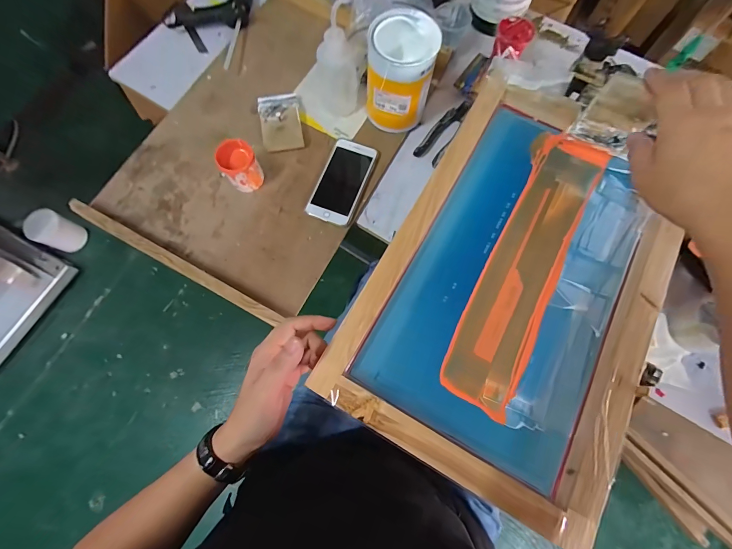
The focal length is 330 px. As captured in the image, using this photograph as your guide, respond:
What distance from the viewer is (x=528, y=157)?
458 millimetres

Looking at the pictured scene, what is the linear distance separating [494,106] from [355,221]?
0.861 ft

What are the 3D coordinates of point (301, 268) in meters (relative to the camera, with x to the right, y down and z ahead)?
(-0.103, -0.009, 0.530)

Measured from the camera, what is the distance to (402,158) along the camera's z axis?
59.2 cm

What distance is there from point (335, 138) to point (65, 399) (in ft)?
4.001

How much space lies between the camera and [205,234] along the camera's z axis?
538 millimetres

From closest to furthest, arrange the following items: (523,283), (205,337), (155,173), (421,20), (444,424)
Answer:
(444,424) < (523,283) < (421,20) < (155,173) < (205,337)

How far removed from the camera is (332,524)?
1.295ft

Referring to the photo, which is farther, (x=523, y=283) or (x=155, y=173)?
(x=155, y=173)

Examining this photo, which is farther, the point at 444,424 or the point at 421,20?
the point at 421,20

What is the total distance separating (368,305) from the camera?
0.366 metres

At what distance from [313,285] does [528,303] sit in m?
0.303

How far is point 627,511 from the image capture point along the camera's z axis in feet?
3.321

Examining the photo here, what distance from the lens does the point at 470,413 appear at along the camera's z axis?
358 mm

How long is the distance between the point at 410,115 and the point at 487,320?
1.230ft

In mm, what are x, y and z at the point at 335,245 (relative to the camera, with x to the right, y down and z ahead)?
(-50, -48, 543)

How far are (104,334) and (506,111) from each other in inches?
53.98

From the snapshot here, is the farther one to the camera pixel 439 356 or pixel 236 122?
pixel 236 122

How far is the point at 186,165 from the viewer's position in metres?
0.570

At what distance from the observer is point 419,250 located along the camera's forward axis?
1.360 ft

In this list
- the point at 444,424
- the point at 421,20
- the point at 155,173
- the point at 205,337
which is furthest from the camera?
the point at 205,337

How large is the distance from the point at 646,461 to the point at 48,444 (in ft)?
5.766

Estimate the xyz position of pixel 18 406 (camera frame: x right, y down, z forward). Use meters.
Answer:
(-1.102, 0.419, 1.046)
